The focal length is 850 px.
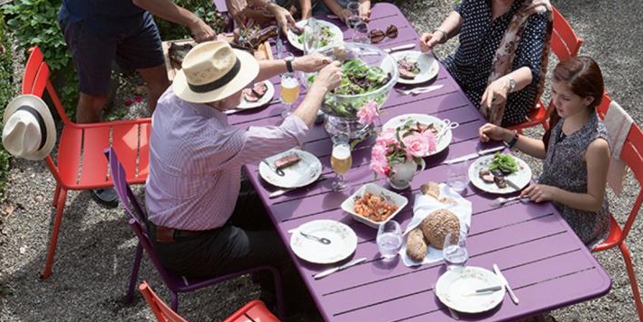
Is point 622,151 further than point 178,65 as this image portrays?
No

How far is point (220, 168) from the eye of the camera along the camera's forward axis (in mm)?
4381

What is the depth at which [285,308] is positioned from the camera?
512 cm

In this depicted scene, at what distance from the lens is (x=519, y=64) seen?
537cm

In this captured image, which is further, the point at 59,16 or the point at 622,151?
the point at 59,16

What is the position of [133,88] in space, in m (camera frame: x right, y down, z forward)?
(-1.61, -0.62, 7.29)

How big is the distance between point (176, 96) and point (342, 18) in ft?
6.41

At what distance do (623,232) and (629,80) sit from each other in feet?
8.80

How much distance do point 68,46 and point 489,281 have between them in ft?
12.5

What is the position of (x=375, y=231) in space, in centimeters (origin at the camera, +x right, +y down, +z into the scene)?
(27, 36, 430)

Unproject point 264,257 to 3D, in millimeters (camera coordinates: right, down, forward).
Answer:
(-319, 541, 4764)

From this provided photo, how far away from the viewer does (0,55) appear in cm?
686

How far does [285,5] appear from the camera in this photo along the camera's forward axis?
21.4 feet

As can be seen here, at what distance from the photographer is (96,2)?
5554 millimetres

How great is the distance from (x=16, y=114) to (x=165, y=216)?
1128mm

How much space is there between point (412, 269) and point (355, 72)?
1349mm

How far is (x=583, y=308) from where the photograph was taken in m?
5.30

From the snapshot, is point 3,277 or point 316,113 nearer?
point 316,113

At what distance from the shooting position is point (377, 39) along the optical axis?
5.73 meters

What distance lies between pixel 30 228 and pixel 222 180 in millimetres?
2186

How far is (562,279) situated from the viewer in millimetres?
4021
